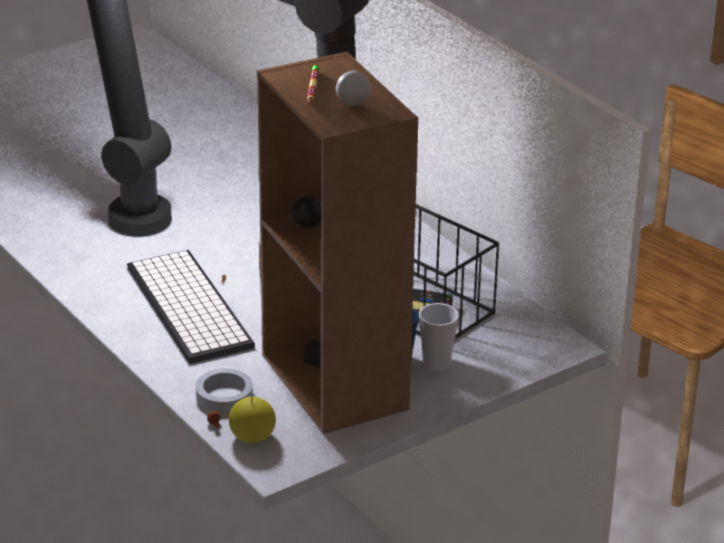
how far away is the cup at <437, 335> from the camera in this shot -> 3.55 meters
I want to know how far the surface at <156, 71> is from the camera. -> 4.61 meters
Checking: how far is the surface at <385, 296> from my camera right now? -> 3.34 meters
